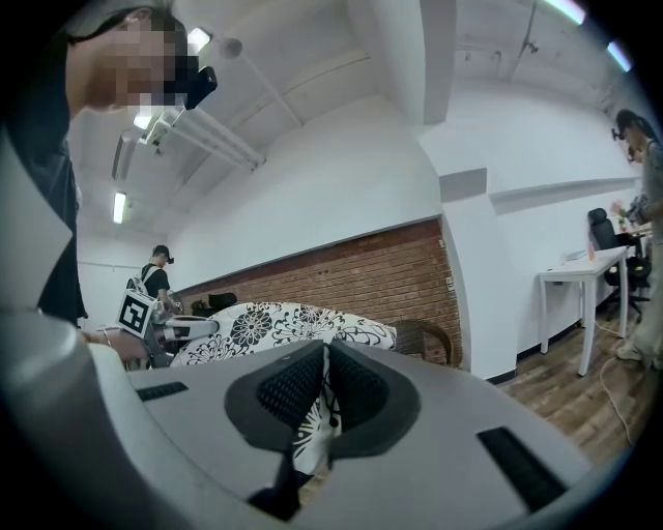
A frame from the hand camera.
what depth is the surface at column 430, row 343 at
A) 3.6 ft
B) 2.5 ft
C) 1.7 ft
D) 5.3 ft
Answer: A) 3.6 ft
Of the surface at column 212, row 332 and the surface at column 303, row 150, which sits deeper in the scene?
A) the surface at column 303, row 150
B) the surface at column 212, row 332
Answer: A) the surface at column 303, row 150
Determine the distance from the surface at column 308, row 285 to the surface at column 209, row 300.
A) 2.2 ft
B) 3.6 ft
Answer: B) 3.6 ft
